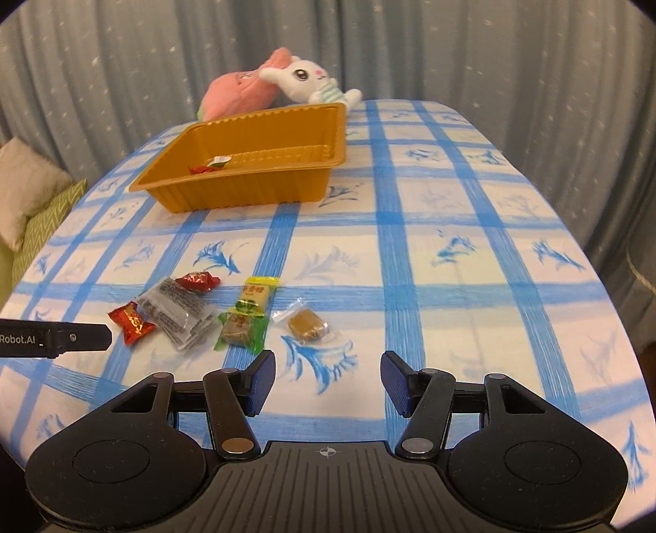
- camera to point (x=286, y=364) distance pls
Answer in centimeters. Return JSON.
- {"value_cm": 20.9}
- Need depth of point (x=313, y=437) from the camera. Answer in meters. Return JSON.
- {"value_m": 0.171}
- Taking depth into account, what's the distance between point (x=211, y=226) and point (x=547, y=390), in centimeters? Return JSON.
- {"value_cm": 36.6}
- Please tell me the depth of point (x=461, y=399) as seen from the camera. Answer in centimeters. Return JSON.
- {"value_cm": 8.1}
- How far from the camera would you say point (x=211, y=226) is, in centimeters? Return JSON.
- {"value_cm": 33.7}
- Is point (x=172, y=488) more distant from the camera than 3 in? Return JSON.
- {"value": false}
